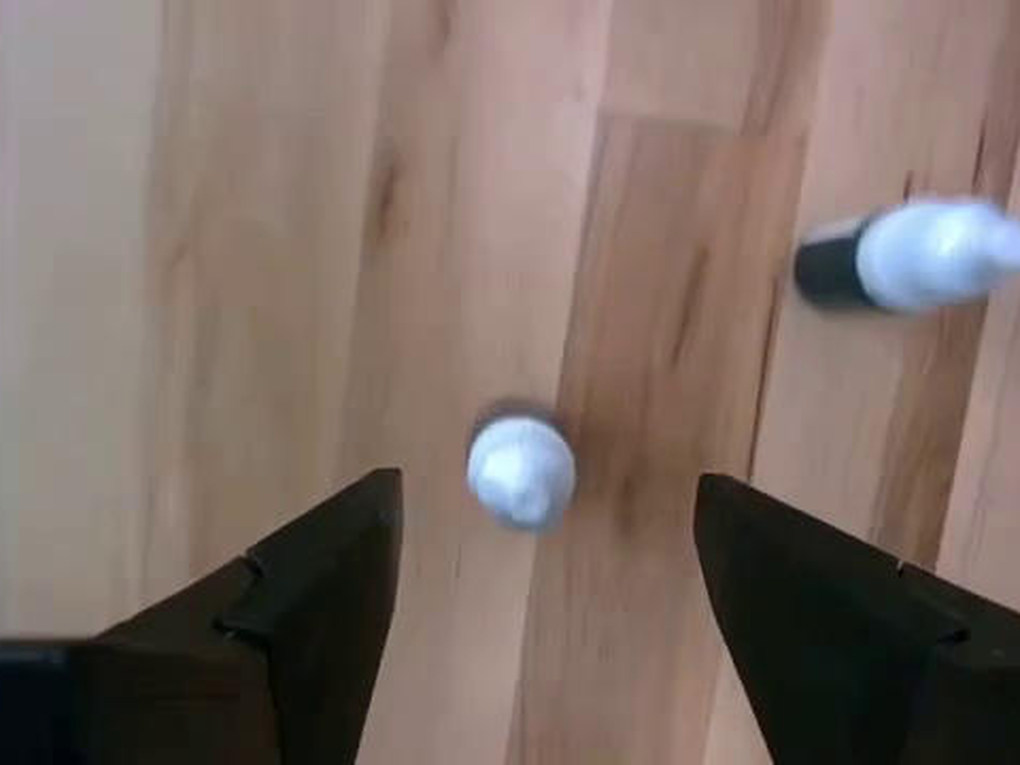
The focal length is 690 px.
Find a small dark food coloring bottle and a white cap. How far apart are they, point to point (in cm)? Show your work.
Small dark food coloring bottle: pixel (916, 258), depth ≈ 10.6 cm
White cap: pixel (521, 460), depth ≈ 10.1 cm
Offset across the image ≈ 6.9 cm
Depth offset = 10.6 - 10.1 = 0.5 cm
Straight-line distance = sqrt(offset across the image^2 + depth offset^2) = sqrt(6.9^2 + 0.5^2) = 6.9 cm
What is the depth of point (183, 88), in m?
0.135
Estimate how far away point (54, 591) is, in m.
0.144
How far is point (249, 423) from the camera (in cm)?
14.1
